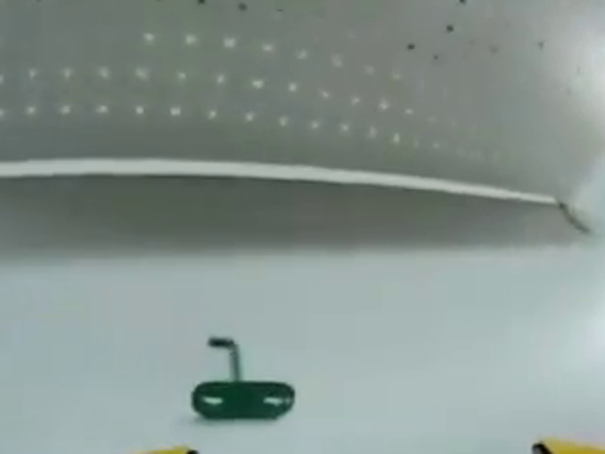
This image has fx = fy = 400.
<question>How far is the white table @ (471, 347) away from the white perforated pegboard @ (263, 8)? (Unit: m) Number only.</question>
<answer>0.252</answer>
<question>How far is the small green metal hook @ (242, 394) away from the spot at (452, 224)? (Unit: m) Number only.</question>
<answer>0.257</answer>
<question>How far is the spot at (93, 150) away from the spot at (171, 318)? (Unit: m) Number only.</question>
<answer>0.141</answer>
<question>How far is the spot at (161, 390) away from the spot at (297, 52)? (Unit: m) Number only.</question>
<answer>0.218</answer>
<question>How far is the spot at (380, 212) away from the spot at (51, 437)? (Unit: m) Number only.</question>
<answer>0.275</answer>
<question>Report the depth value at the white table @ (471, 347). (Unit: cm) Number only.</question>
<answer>23.1</answer>
